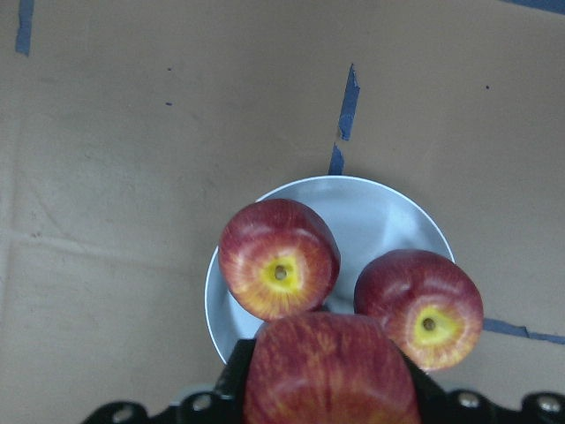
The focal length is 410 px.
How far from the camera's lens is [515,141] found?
0.293m

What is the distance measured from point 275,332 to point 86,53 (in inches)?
9.99

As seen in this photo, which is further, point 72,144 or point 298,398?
point 72,144

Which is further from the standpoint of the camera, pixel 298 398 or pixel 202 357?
pixel 202 357

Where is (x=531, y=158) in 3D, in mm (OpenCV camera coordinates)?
(177, -37, 294)

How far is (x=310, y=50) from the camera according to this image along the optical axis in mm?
285

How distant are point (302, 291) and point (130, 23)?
21.7 cm

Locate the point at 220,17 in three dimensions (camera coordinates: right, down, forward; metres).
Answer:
(-0.047, -0.133, 0.282)

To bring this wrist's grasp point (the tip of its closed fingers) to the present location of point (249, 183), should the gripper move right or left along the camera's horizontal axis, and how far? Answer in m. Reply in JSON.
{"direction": "left", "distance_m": 0.039}

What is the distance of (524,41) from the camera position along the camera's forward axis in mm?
282

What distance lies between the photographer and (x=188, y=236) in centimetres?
30.5

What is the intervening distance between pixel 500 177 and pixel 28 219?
349 millimetres

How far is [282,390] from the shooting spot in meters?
0.111

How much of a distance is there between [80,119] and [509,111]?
1.006ft

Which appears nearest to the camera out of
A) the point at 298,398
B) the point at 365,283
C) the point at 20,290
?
the point at 298,398

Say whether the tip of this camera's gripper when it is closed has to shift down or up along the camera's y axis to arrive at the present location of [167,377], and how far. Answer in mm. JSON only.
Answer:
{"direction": "down", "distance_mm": 73}

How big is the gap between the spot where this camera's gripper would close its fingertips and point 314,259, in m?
0.082

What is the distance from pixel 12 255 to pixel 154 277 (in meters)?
0.109

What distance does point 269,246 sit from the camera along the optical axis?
234 mm

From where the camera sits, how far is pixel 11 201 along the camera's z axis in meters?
0.301

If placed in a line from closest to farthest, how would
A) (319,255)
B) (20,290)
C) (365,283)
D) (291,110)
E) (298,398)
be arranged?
(298,398)
(319,255)
(365,283)
(291,110)
(20,290)

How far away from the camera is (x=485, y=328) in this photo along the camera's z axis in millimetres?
314

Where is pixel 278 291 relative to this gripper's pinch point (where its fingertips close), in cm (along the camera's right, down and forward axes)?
(-1.6, -1.2, 7.8)

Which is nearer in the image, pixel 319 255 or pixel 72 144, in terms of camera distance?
pixel 319 255

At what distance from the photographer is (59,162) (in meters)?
0.297

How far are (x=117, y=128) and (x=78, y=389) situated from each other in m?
0.208

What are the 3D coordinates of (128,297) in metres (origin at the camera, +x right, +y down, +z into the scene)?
(-0.122, 0.067, 0.312)
